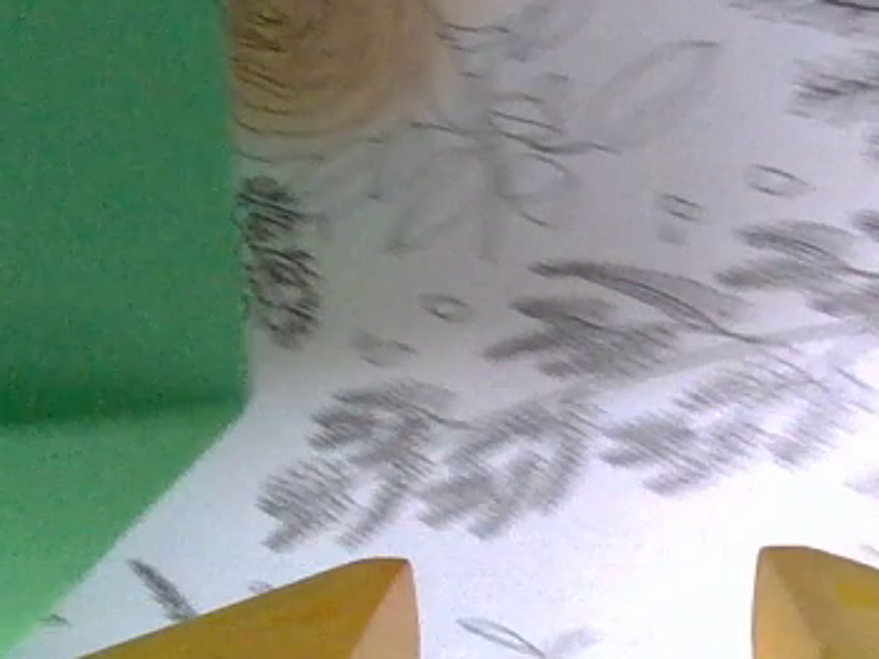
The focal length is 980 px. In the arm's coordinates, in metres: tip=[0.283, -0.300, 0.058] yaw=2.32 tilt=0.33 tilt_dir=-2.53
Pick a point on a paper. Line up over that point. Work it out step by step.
Paper: at (867, 179)
Spot straight below the gripper: (568, 451)
Error right in the picture: about 0.042 m
Error up in the picture: about 0.038 m
Picture right, in the arm's axes = (cos(yaw), sin(yaw)) = (cos(2.32), sin(2.32)) = (-0.681, 0.732)
Picture up, in the arm's axes = (-sin(yaw), cos(yaw)) = (-0.732, -0.681)
Move = error right * picture right + error up * picture up = 0.042 * (-0.681, 0.732) + 0.038 * (-0.732, -0.681) = (-0.056, 0.005) m
Target = tip + move = (0.283, -0.300) + (-0.056, 0.005) = (0.227, -0.295) m
Length of the move = sqrt((-0.056)^2 + 0.005^2) = 0.056 m
Lined up before the move (within 0.02 m)? 0.056 >= 0.02, so no
